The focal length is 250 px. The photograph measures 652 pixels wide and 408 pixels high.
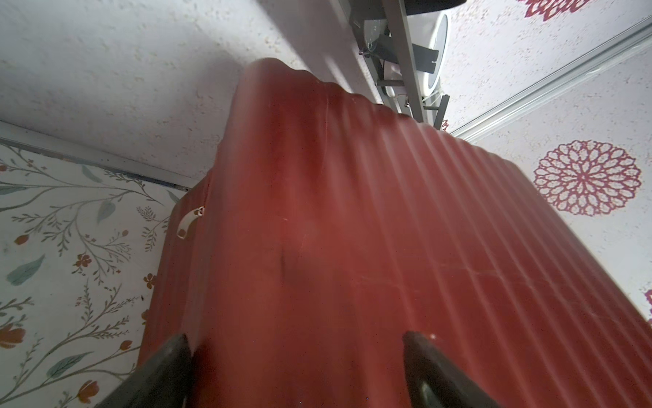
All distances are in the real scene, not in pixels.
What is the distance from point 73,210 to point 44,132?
0.098 m

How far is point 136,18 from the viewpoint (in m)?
0.209

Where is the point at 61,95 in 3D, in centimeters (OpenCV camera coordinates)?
(-27.5, -10.6, 23.1)

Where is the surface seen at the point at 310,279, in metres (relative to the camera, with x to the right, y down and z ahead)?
(-0.008, 0.033, 0.113)

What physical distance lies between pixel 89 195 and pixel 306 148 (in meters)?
0.277

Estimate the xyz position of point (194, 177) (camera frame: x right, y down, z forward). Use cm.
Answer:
(-22.9, -4.3, 40.9)

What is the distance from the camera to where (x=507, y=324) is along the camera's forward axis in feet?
0.525

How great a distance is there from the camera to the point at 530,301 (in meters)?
0.178

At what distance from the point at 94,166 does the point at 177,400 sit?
328 millimetres

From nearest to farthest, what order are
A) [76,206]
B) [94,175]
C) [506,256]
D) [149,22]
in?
1. [506,256]
2. [149,22]
3. [76,206]
4. [94,175]

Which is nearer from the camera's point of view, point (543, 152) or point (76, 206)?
point (76, 206)

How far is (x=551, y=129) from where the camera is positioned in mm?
670

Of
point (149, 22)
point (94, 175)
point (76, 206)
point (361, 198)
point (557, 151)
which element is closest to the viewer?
point (361, 198)

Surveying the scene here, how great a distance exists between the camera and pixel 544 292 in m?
0.189

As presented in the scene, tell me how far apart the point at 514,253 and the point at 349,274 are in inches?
5.88

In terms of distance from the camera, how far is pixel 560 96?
0.671 meters

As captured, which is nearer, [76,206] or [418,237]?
[418,237]

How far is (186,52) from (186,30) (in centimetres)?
2.2

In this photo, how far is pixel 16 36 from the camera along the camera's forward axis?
0.601 ft

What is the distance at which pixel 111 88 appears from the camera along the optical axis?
24.6 centimetres

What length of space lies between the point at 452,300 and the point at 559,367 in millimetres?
79

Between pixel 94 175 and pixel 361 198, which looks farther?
pixel 94 175

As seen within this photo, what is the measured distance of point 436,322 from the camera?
0.138 metres
